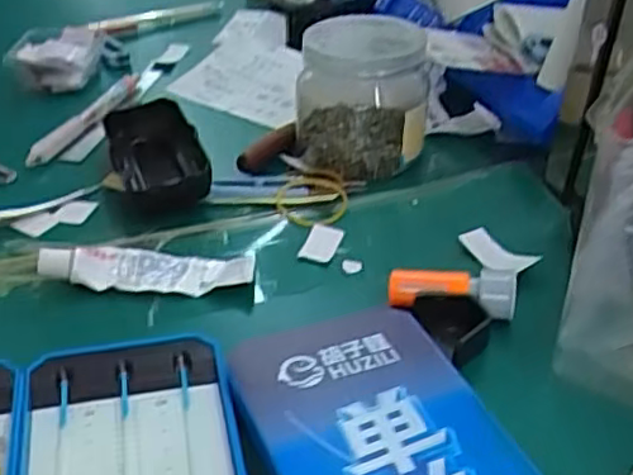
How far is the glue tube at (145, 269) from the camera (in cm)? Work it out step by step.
Opposite edges: (36, 265), (253, 277)
Actual size: about 11.5 cm
Apparent size = sqrt((253 - 36)^2 + (277 - 265)^2) = 217 px
Focal length: about 760 px
Depth = focal length * actual size / apparent size = 760 * 11.5 / 217 = 40.3 cm
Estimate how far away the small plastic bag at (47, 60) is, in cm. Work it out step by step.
Opposite edges: (4, 60), (100, 60)
Actual size: about 7.8 cm
Apparent size = 100 - 4 = 96 px
Depth = focal length * actual size / apparent size = 760 * 7.8 / 96 = 61.8 cm
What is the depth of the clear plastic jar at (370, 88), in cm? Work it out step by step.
Opposite edges: (362, 14), (362, 182)
Actual size: about 10.7 cm
Apparent size = 182 - 14 = 168 px
Depth = focal length * actual size / apparent size = 760 * 10.7 / 168 = 48.4 cm
